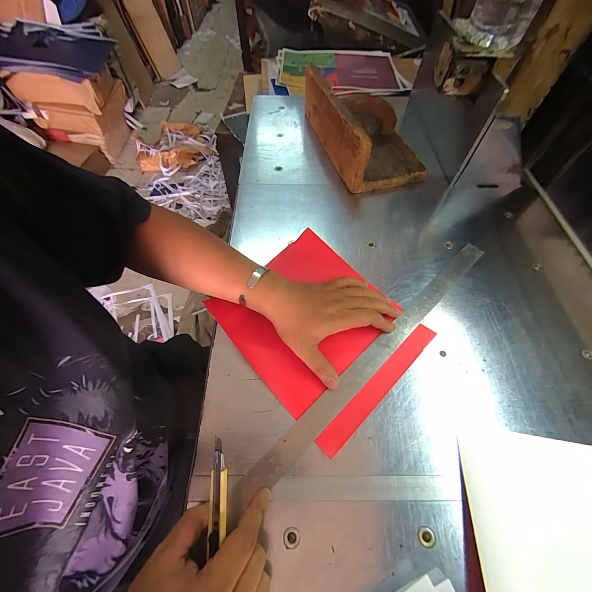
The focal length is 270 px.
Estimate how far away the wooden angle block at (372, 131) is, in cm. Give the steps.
Edge pixels: (316, 68), (386, 189)
Physical size ≈ 30.3 cm
Size in pixels = √((386 − 316)² + (189 − 68)²) = 140 px
Distance from the camera = focal length × physical size ÷ size in pixels = 270 × 30.3 ÷ 140 = 58.4 cm
